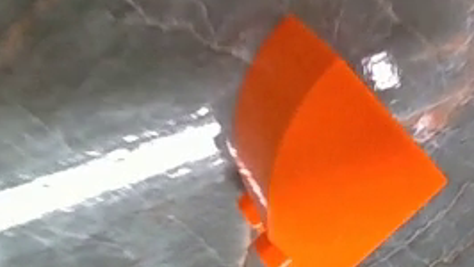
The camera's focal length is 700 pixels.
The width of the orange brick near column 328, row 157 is 4cm.
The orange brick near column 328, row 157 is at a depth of 11cm.
